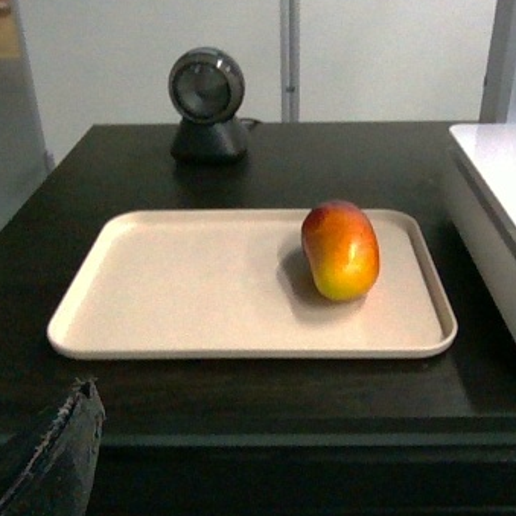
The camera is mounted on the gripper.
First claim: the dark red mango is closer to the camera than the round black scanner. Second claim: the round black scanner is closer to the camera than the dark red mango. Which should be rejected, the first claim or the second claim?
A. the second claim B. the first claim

A. the second claim

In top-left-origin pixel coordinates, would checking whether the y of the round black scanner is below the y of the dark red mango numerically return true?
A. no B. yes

B. yes

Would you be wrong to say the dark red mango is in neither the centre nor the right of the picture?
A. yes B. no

A. yes

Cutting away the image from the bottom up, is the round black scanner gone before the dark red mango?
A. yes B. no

B. no

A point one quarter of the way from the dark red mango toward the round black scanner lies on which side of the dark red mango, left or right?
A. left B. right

A. left

